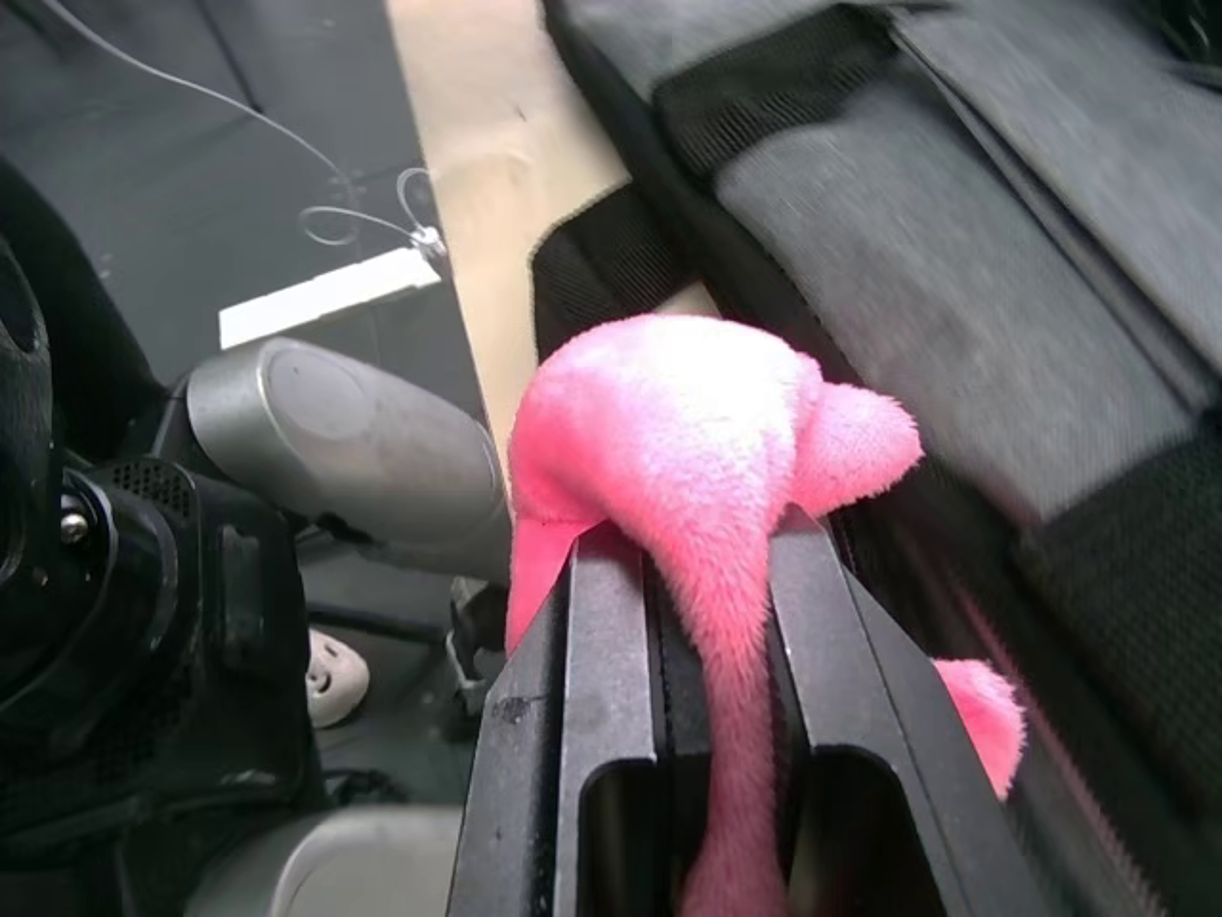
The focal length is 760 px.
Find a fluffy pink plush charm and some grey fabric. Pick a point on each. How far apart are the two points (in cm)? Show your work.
Fluffy pink plush charm: pixel (676, 428), depth ≈ 7.6 cm
Grey fabric: pixel (930, 276), depth ≈ 14.3 cm
Gap across the image ≈ 6.3 cm
Depth gap = 14.3 - 7.6 = 6.7 cm
Distance = sqrt(gap across the image^2 + depth gap^2) = sqrt(6.3^2 + 6.7^2) = 9.2 cm
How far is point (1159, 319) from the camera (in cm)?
12.5
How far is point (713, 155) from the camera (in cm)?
18.9
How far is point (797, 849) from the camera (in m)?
0.06
